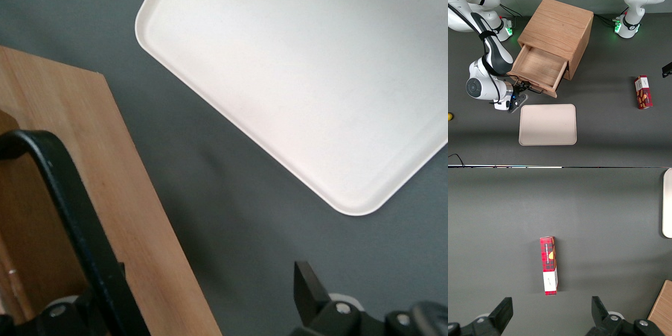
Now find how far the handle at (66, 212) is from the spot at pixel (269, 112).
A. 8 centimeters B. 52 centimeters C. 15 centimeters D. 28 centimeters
D
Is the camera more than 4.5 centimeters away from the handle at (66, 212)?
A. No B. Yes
B
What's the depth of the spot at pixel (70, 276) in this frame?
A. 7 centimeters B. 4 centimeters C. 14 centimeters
C
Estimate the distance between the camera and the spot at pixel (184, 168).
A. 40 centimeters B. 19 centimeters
A
